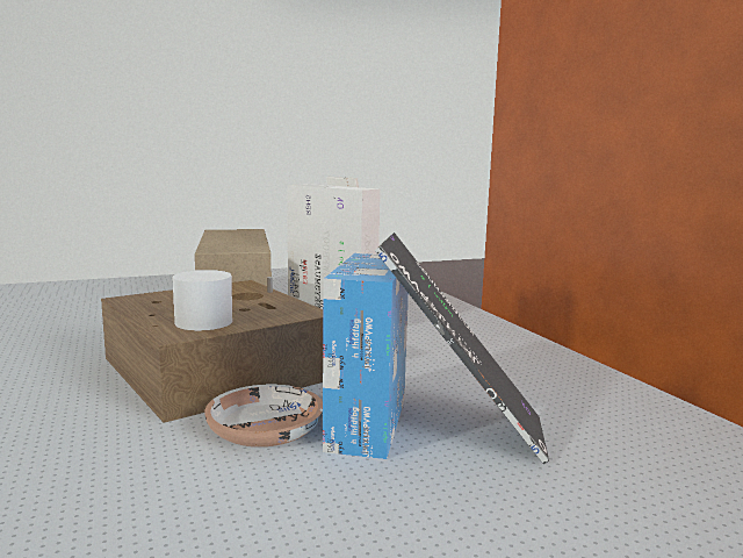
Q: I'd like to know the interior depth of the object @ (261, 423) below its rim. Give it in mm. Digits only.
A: 14
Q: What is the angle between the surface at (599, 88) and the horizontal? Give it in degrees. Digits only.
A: 90
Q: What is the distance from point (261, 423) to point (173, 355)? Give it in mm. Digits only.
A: 91
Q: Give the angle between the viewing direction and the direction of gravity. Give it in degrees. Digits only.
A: 78
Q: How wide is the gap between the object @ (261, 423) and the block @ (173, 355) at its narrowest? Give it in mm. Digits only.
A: 4
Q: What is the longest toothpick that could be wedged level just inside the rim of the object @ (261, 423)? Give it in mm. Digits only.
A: 86
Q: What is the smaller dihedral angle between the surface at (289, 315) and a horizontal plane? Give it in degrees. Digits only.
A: 0
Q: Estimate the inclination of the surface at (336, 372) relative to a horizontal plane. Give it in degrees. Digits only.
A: 90
